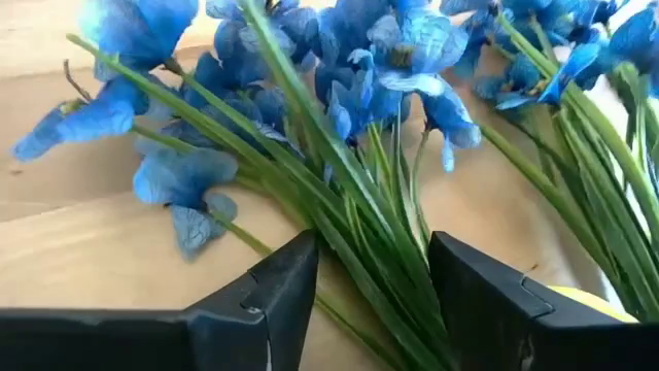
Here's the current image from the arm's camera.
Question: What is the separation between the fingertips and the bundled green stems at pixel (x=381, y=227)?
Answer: 0.6 inches

